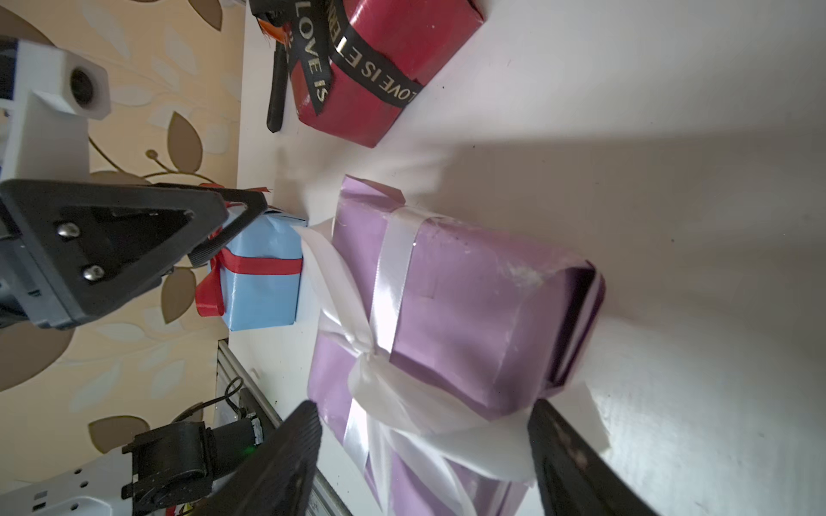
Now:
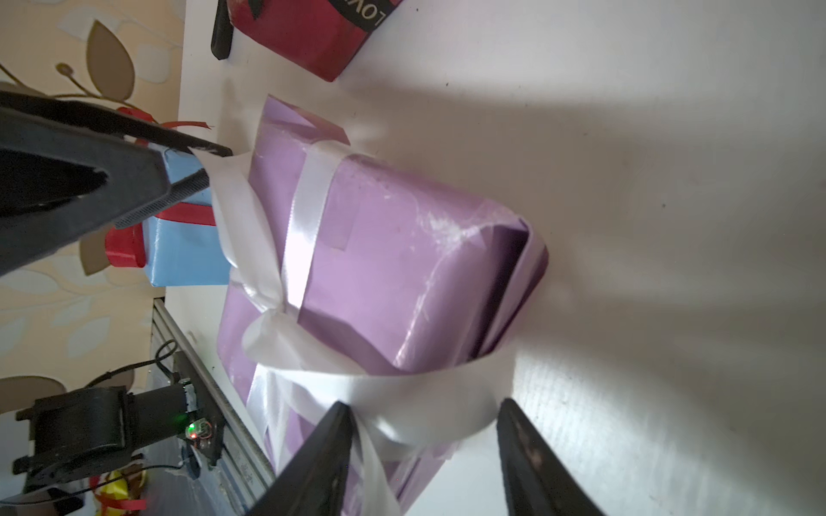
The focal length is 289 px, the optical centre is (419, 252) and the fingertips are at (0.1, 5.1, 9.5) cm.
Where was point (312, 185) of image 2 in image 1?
[396, 246]
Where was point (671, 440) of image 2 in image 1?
[709, 448]
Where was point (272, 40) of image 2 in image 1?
[328, 126]
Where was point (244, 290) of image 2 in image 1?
[343, 337]
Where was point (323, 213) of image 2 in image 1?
[409, 268]
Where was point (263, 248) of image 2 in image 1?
[354, 300]
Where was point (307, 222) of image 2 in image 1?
[394, 276]
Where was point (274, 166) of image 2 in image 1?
[357, 232]
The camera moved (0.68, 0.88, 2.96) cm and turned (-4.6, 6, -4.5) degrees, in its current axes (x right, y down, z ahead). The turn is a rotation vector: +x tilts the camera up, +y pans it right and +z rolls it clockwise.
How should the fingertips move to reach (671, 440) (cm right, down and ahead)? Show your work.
Same point in image 1: (709, 448)
Lens distortion: small
Corrected for the turn = (709, 448) rotated by (4.6, -6, 4.5) degrees = (629, 419)
Parallax in x = 629 - 671 = -42 px
Pixels from centre = 629 - 419 = 210 px
Depth = (focal length * move right - pixels from centre * move ahead) / parallax = (289 * 0.68 - 210 * 2.96) / (-42) = (196.52 - 621.6) / (-42) = -425.08 / (-42) = 10.1 cm
Right of the camera ~ 8.8 cm
Down from the camera ~ 6.1 cm
From the fingertips = (right, down, depth) - fingertips = (8.8, 6.1, 10.1) - (0.1, 5.1, 9.5) = (8.7, 1.0, 0.6) cm
Would closing now pinch that exact spot? no
